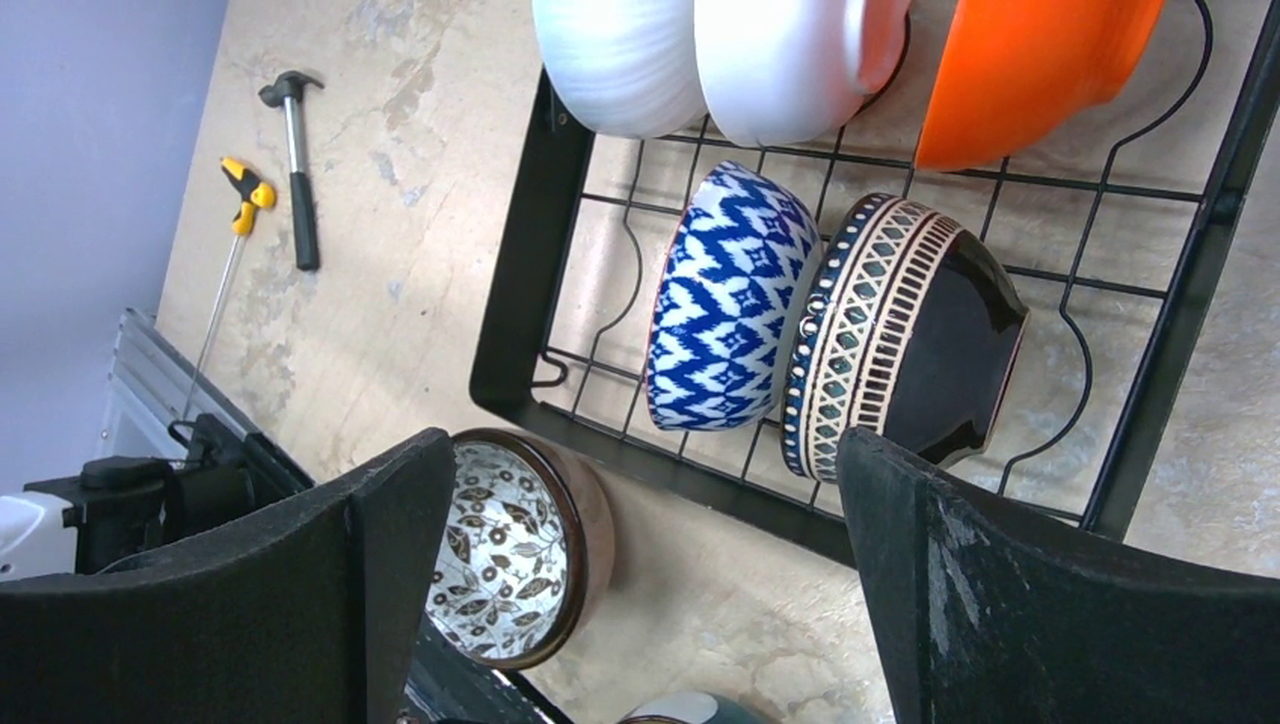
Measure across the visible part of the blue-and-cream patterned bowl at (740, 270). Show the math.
Actual span ≈ 10.0 cm
Opposite edges: (694, 429), (766, 178)
Apparent span = √((766 − 694)² + (429 − 178)²) = 261 px
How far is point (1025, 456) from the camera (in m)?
0.26
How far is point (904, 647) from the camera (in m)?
0.11
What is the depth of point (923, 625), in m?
0.10
